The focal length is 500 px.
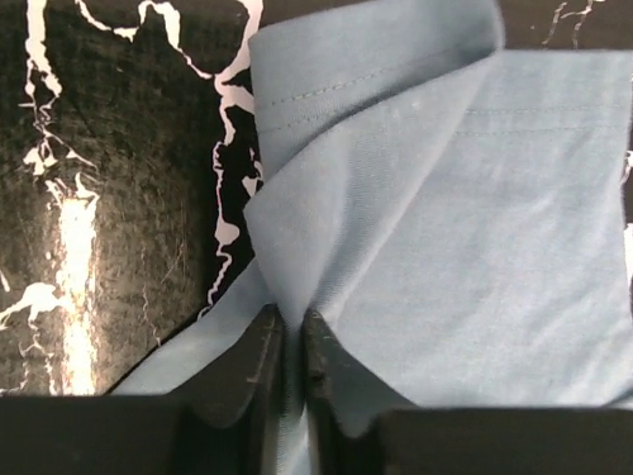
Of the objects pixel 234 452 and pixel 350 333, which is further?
pixel 350 333

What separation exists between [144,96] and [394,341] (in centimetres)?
10.6

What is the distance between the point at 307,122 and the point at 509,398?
0.122 meters

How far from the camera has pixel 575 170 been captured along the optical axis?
0.525ft

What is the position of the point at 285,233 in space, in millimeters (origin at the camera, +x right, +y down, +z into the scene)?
(-9, -1, 139)

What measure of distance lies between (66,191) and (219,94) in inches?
1.93

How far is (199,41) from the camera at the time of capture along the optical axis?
0.421 feet

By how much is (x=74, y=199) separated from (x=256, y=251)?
0.169 ft

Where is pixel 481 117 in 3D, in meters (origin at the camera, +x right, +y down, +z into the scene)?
(0.049, -0.036, 0.150)

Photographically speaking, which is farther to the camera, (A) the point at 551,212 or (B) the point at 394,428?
(A) the point at 551,212

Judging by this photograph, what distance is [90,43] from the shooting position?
0.123 m

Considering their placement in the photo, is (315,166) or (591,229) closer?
(315,166)

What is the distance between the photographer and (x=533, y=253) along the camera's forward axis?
0.542 ft

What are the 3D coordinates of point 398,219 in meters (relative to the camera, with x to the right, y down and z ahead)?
(0.024, -0.005, 0.150)

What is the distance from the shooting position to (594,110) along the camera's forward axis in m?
0.156

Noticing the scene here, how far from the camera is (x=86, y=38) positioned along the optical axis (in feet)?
0.402

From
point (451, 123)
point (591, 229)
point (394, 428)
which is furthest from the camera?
point (591, 229)

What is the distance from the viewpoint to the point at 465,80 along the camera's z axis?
0.142 m

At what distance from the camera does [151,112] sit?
0.428 feet

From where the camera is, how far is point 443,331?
0.543 feet

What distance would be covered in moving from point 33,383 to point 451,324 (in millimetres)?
133

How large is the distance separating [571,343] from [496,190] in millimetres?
67

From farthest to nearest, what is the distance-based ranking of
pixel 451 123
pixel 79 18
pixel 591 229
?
1. pixel 591 229
2. pixel 451 123
3. pixel 79 18
